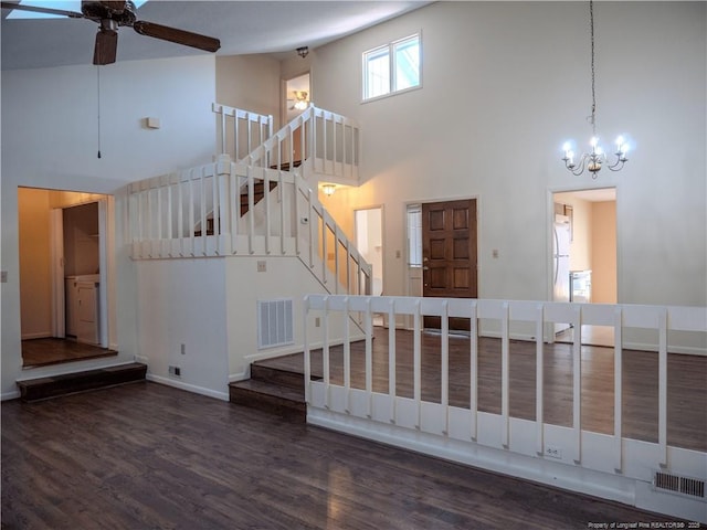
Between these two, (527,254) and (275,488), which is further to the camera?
(527,254)

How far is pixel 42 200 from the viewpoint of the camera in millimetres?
7309

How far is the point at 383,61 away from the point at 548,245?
4170 millimetres

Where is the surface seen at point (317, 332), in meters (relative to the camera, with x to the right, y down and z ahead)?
(-0.43, 0.81, 5.83)

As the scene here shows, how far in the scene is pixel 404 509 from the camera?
2.61 m

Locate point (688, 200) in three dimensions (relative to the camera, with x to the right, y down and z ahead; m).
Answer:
(3.68, -0.71, 5.39)

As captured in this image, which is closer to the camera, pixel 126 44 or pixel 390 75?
pixel 126 44

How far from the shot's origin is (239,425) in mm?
4078

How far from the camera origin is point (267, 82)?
9695mm

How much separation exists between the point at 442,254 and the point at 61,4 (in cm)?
553

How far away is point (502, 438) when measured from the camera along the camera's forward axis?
3014 mm

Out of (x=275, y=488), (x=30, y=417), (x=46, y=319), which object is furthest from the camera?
(x=46, y=319)

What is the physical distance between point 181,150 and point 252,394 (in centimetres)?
369

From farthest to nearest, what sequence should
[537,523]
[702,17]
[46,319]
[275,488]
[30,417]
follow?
[46,319]
[702,17]
[30,417]
[275,488]
[537,523]

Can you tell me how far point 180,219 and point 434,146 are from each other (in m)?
3.92

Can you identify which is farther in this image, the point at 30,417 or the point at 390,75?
the point at 390,75

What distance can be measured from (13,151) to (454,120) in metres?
5.49

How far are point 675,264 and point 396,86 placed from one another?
4.73m

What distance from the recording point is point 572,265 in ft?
29.2

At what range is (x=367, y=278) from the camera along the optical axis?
669 centimetres

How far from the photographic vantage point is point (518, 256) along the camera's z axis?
6.62 meters

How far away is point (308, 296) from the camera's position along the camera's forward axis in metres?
4.09

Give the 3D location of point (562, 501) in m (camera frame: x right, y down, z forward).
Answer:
(1.13, 1.28, 2.66)
